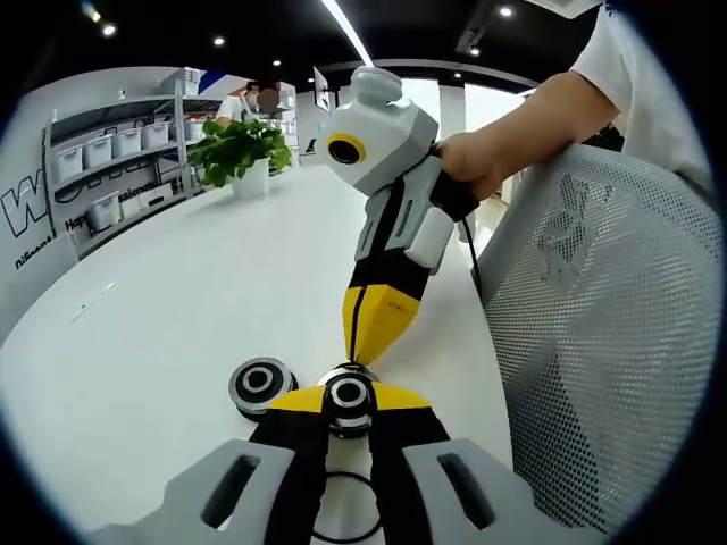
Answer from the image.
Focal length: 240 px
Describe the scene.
A person's arm holds a white, black and yellow gripper device over a white table, with its tip at a small round metal-and-black part. Another gripper's yellow-tipped fingers reach in from the bottom, and a similar round part lies nearby. Behind are a leafy plant, shelves of white bins and another person, with a grey mesh chair on the right.
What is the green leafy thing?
It is a plant in a white pot.
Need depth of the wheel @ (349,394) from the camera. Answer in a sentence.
The wheel @ (349,394) lies at roughly 0.124 meters from the camera.
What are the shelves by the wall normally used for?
They are normally used for storing and organizing things.
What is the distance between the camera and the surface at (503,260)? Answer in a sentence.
The distance from the camera to the surface at (503,260) is 0.225 meters.
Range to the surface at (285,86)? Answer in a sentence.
The surface at (285,86) appears at a camera distance of 3.476 meters.
